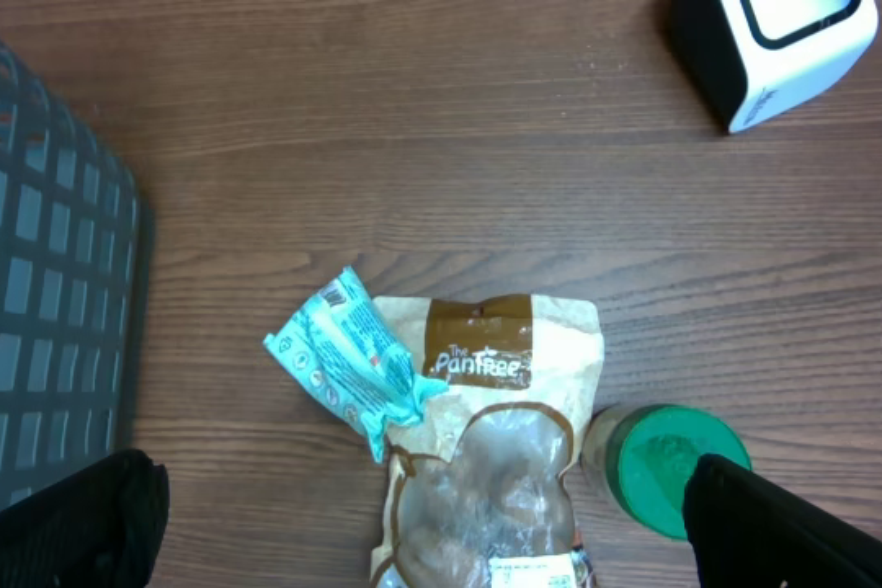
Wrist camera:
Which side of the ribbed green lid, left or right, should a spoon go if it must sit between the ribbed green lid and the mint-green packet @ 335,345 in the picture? Left
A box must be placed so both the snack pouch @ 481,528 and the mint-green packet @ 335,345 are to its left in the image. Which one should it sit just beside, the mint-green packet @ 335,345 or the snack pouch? The snack pouch
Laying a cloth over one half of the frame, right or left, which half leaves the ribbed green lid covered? Right
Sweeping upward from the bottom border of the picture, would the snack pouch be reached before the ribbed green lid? Yes
